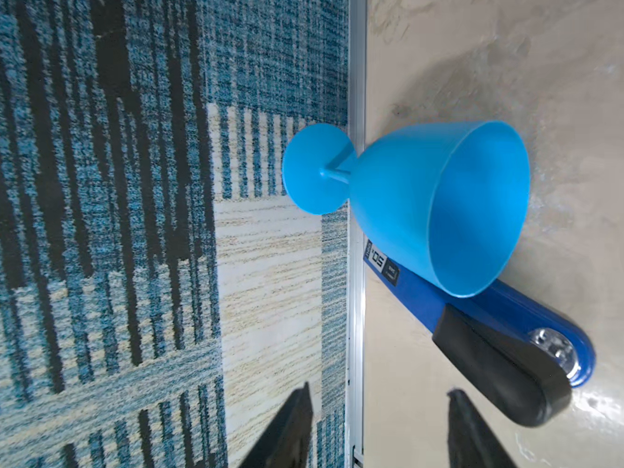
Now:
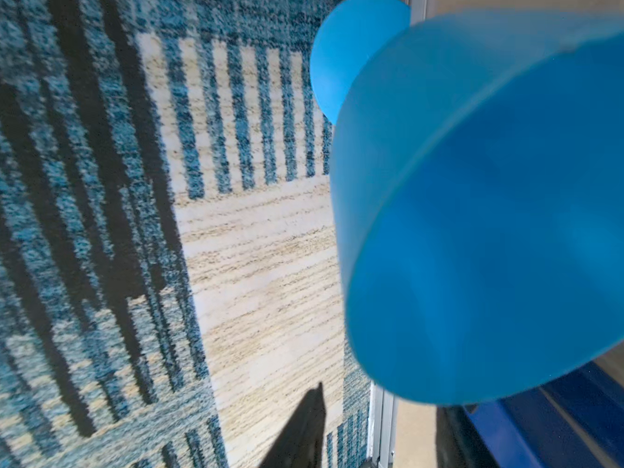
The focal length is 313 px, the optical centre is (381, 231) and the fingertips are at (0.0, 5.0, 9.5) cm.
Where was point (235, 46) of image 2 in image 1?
[256, 112]
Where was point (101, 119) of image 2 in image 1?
[183, 145]
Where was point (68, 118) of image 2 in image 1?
[167, 143]
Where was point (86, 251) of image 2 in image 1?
[162, 222]
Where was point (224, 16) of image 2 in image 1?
[251, 96]
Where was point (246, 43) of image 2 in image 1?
[262, 111]
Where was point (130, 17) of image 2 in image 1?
[205, 95]
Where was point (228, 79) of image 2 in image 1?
[251, 129]
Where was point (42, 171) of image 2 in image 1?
[150, 170]
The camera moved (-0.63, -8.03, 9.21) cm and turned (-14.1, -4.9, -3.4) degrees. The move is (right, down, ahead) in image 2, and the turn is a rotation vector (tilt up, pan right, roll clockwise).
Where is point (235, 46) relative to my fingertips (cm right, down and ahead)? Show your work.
Match in image 1: (256, 112)
Lens distortion: small
Without the rotation = (256, 112) rotated by (14.1, 4.9, 3.4) degrees = (282, 11)
Disparity in x = 282 - 235 = 47 px
Pixels from centre = 282 - 381 = -99 px
Depth = (focal length * move right - pixels from centre * move ahead) / disparity = (313 * (-0.63) - (-99) * 9.21) / 47 = (-197.19 - (-911.79)) / 47 = 714.6 / 47 = 15.2 cm
Right of the camera: about -7.1 cm
Down from the camera: about -8.4 cm
Offset = (right, down, depth) - fingertips = (-7.1, -8.4, 15.2) - (0.0, 5.0, 9.5) = (-7.1, -13.4, 5.7) cm
Would the fingertips close on that exact spot? no
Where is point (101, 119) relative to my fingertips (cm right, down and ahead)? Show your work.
Match in image 1: (183, 145)
Lens distortion: small
Without the rotation = (183, 145) rotated by (14.1, 4.9, 3.4) degrees = (208, 49)
Disparity in x = 208 - 101 = 107 px
Pixels from centre = 208 - 381 = -173 px
Depth = (focal length * move right - pixels from centre * move ahead) / disparity = (313 * (-0.63) - (-173) * 9.21) / 107 = (-197.19 - (-1593.33)) / 107 = 1396.14 / 107 = 13.0 cm
Right of the camera: about -11.6 cm
Down from the camera: about -4.4 cm
Offset = (right, down, depth) - fingertips = (-11.6, -4.4, 13.0) - (0.0, 5.0, 9.5) = (-11.6, -9.4, 3.5) cm
Would the fingertips close on that exact spot? no
